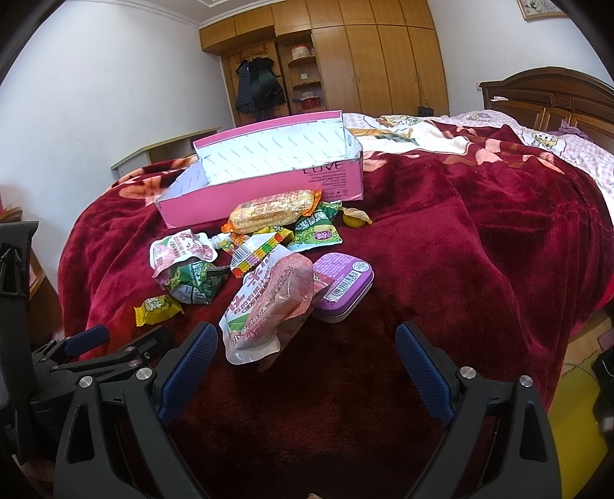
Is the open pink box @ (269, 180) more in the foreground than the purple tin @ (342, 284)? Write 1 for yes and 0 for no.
0
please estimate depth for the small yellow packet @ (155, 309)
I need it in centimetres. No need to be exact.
17 cm.
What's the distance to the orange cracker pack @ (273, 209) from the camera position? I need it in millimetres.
227 mm.
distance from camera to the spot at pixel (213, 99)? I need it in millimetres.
2480 mm.
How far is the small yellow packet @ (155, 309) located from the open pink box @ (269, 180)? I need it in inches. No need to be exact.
7 in.
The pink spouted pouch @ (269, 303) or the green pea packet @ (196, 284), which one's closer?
The pink spouted pouch.
